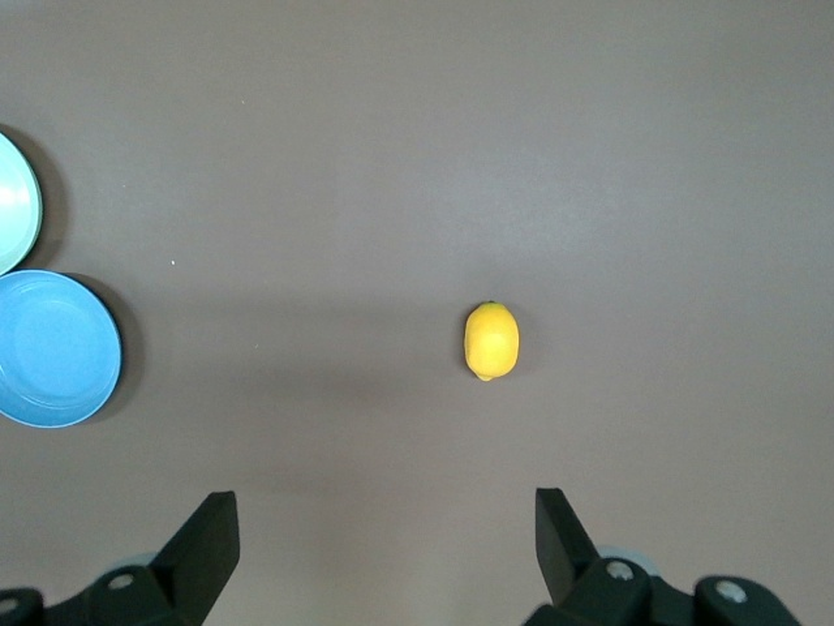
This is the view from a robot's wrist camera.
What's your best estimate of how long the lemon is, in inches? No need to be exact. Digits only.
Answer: 3
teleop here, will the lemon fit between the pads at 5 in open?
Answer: yep
